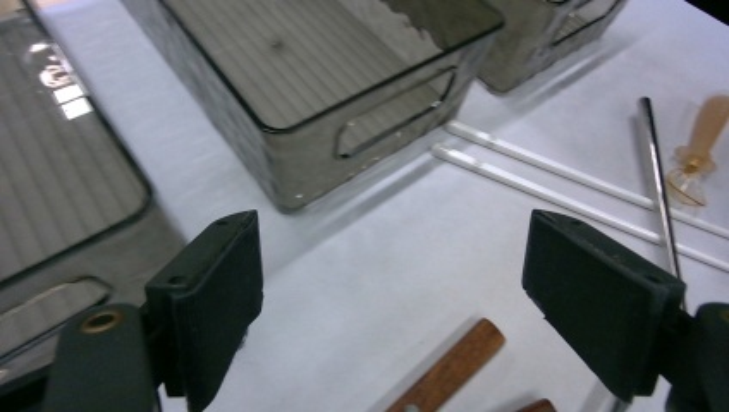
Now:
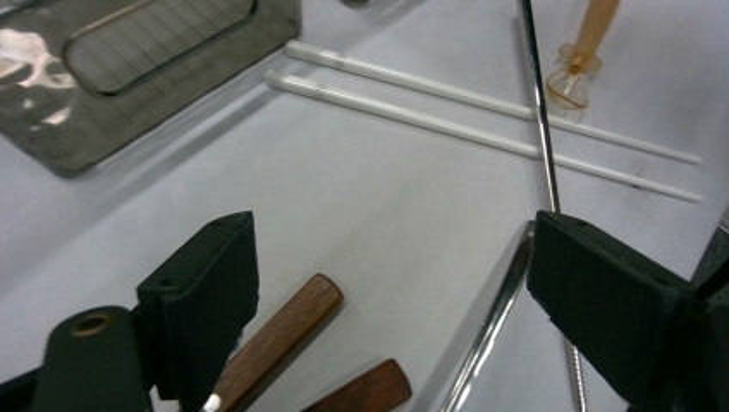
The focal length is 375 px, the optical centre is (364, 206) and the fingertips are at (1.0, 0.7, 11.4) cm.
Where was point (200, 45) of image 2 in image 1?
[402, 124]
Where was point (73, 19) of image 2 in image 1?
[356, 113]
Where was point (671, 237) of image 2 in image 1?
out of view
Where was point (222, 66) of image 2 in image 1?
[404, 137]
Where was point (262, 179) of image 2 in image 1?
[432, 233]
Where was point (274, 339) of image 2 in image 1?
[455, 367]
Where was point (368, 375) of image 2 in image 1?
[530, 409]
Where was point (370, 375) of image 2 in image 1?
[531, 409]
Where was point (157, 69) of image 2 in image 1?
[375, 140]
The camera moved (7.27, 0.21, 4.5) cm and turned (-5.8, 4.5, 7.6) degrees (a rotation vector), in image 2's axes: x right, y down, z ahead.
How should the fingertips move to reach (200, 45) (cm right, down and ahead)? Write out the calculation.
Same point in image 1: (402, 124)
Lens distortion: small
With the camera's turn undone = (402, 124) rotated by (5.8, -4.5, -7.6) degrees = (359, 81)
Parallax in x = 359 - 200 = 159 px
Pixels from centre = 359 - 364 = -5 px
Depth = (focal length * move right - pixels from centre * move ahead) / parallax = (375 * 7.27 - (-5) * 4.5) / 159 = (2726.25 - (-22.5)) / 159 = 2748.75 / 159 = 17.3 cm
Right of the camera = (x - centre x) * depth / focal length = (200 - 364) * 17.3 / 375 = -7.6 cm
Down from the camera = (y - centre y) * depth / focal length = (45 - 206) * 17.3 / 375 = -7.4 cm
From the fingertips = (right, down, depth) - fingertips = (-7.6, -7.4, 17.3) - (1.0, 0.7, 11.4) = (-8.6, -8.1, 5.9) cm
Would closing now pinch that exact spot? no
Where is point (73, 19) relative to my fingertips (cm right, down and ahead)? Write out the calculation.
Same point in image 1: (356, 113)
Lens distortion: small
With the camera's turn undone = (356, 113) rotated by (5.8, -4.5, -7.6) degrees = (310, 75)
Parallax in x = 310 - 73 = 237 px
Pixels from centre = 310 - 364 = -54 px
Depth = (focal length * move right - pixels from centre * move ahead) / parallax = (375 * 7.27 - (-54) * 4.5) / 237 = (2726.25 - (-243)) / 237 = 2969.25 / 237 = 12.5 cm
Right of the camera = (x - centre x) * depth / focal length = (73 - 364) * 12.5 / 375 = -9.7 cm
Down from the camera = (y - centre y) * depth / focal length = (19 - 206) * 12.5 / 375 = -6.2 cm
From the fingertips = (right, down, depth) - fingertips = (-9.7, -6.2, 12.5) - (1.0, 0.7, 11.4) = (-10.7, -6.9, 1.1) cm
Would closing now pinch that exact spot? no
